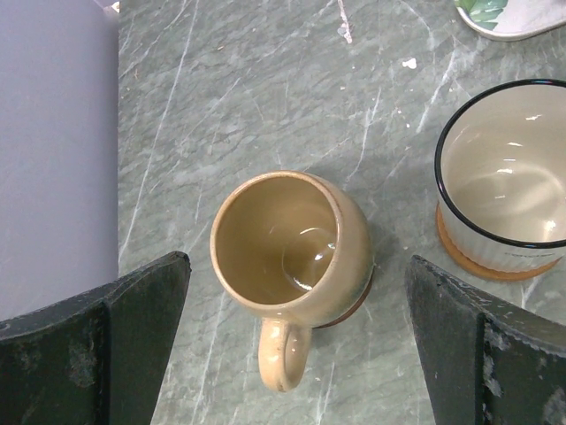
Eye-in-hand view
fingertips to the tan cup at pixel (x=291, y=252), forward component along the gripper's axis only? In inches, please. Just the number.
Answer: 3.4
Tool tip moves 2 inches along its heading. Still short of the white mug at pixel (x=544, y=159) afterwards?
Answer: yes
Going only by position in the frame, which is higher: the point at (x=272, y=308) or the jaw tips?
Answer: the jaw tips
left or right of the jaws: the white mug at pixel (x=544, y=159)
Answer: right
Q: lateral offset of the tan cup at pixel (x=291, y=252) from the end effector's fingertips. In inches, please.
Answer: 0.4 left
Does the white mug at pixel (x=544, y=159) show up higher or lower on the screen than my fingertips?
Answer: higher
